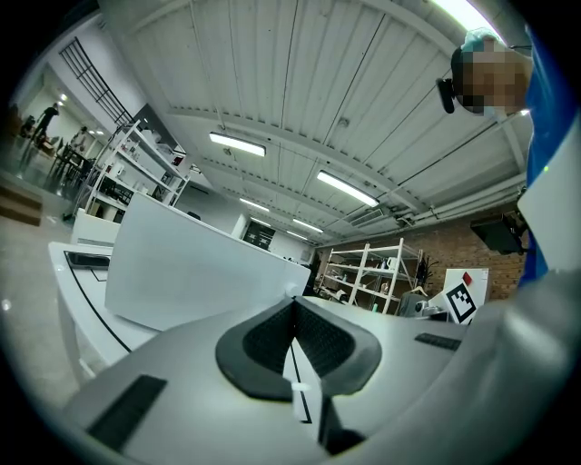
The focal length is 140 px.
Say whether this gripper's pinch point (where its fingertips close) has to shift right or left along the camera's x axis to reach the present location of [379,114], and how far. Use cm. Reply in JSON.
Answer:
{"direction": "right", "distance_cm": 102.3}

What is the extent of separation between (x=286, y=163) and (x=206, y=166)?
267.6cm

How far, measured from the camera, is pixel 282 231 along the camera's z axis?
4.68m

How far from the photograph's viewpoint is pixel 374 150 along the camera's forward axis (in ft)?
5.52

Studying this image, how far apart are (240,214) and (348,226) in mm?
3595

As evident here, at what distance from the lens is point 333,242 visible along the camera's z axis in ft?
15.60

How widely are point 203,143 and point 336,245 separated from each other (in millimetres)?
5084

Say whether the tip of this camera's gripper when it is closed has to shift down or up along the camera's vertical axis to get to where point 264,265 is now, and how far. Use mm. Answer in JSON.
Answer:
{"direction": "down", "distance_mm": 37}

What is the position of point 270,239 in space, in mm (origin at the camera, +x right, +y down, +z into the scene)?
(-749, 312, 4580)

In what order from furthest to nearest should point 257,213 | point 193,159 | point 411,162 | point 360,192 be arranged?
point 257,213 > point 193,159 > point 360,192 > point 411,162

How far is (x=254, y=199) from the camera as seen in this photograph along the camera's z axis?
4543 millimetres

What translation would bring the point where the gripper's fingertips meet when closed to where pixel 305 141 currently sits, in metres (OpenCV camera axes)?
(0.201, -1.463, 1.832)

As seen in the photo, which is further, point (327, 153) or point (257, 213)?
point (257, 213)

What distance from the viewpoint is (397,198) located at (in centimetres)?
211.2

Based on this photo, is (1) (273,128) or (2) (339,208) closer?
(1) (273,128)

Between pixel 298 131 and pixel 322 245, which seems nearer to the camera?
pixel 298 131

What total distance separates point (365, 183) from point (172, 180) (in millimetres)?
4646

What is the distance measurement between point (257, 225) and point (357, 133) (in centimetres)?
386.8

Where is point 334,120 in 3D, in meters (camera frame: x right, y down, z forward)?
(0.566, -1.474, 1.504)

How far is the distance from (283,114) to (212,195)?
3919 mm

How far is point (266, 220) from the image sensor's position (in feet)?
15.07

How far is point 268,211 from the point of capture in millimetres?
4549

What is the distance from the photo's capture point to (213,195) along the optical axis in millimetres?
4454

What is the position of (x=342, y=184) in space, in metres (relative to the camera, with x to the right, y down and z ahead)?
(0.851, -0.765, 2.172)

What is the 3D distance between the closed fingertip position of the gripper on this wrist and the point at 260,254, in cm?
23.9

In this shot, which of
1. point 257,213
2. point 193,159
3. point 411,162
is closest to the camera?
point 411,162

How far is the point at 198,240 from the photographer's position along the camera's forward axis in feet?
0.83
